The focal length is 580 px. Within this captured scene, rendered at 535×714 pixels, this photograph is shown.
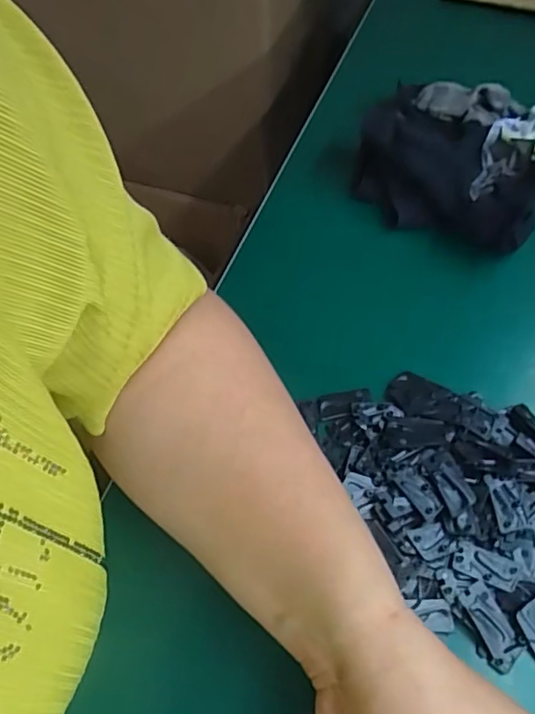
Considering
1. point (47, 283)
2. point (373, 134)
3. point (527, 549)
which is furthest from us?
point (373, 134)

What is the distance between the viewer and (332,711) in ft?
0.69

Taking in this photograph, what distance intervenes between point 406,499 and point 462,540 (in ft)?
0.12

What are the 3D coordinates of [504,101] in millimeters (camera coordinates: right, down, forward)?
(191, -198, 488)

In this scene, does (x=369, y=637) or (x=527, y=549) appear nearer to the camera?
(x=369, y=637)

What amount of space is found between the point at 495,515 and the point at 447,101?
1.134 feet

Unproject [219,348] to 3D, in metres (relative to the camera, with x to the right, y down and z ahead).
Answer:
(-0.023, -0.001, 0.283)

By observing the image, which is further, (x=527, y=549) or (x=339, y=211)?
(x=339, y=211)

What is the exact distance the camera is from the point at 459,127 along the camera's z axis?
1.526 feet

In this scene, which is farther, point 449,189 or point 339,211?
point 339,211

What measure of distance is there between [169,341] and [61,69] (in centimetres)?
11.4

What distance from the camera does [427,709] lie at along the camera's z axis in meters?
0.18

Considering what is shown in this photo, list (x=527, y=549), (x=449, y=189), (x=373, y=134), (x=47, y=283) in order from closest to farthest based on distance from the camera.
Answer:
(x=47, y=283) < (x=527, y=549) < (x=449, y=189) < (x=373, y=134)

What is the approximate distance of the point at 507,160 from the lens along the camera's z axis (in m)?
0.41

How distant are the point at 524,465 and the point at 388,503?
0.09 m

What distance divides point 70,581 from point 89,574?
0.01 metres

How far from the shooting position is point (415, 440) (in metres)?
0.32

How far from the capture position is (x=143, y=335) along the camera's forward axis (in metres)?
0.26

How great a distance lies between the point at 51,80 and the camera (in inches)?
8.65

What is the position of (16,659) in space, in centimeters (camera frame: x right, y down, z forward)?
(-8.0, 9.8, 17.7)

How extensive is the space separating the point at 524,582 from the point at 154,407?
204 millimetres

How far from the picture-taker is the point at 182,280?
0.29 metres

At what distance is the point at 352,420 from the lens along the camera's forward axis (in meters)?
0.34
